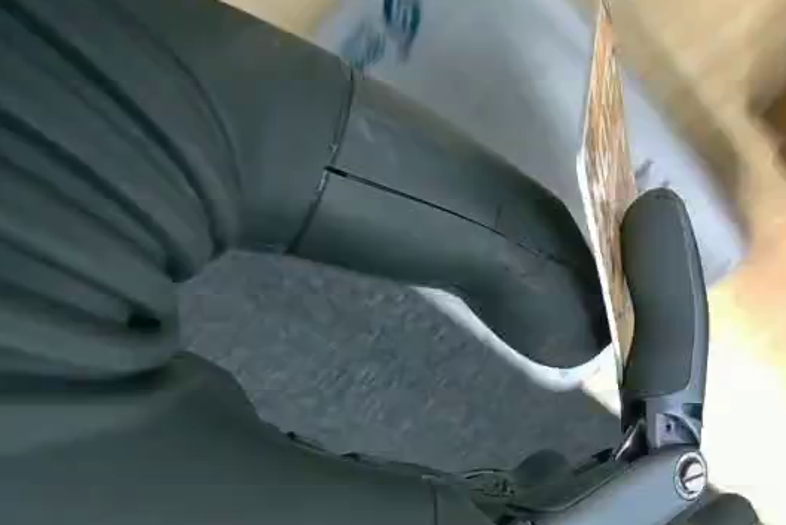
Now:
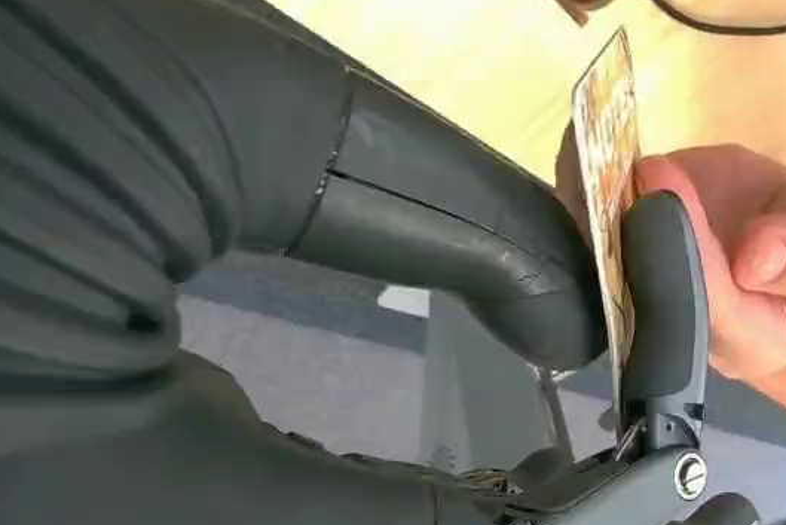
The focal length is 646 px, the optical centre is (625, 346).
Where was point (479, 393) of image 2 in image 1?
out of view
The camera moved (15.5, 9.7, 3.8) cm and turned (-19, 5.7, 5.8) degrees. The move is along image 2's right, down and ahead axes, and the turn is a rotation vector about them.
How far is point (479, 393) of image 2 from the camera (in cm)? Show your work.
Same point in image 1: out of view, so can't triangulate
Depth by eye: about 133.9 cm
